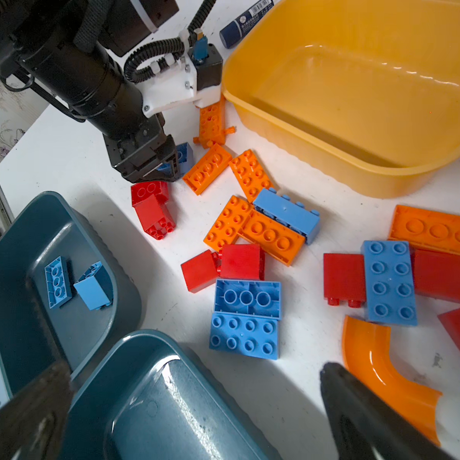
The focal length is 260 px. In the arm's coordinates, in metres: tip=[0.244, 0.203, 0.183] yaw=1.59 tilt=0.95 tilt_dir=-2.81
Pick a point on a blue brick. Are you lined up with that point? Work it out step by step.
Blue brick: pixel (388, 273)
Where the gripper would land, going straight down: (262, 359)
Gap right in the image ~ 0.109 m
Gap up in the image ~ 0.060 m
Image right, in the arm's axes = (cos(yaw), sin(yaw)) = (cos(1.59), sin(1.59)) = (-0.019, 1.000)
Image up, in the arm's axes = (-sin(yaw), cos(yaw)) = (-1.000, -0.019)
Move = gap right * image right + gap up * image up = 0.109 * (-0.019, 1.000) + 0.060 * (-1.000, -0.019) = (-0.062, 0.108) m
New position = tip + move = (0.244, 0.203) + (-0.062, 0.108) = (0.182, 0.311) m
Distance to move = sqrt((-0.062)**2 + 0.108**2) = 0.125 m
Lined up (within 0.02 m)? 0.125 >= 0.02, so no
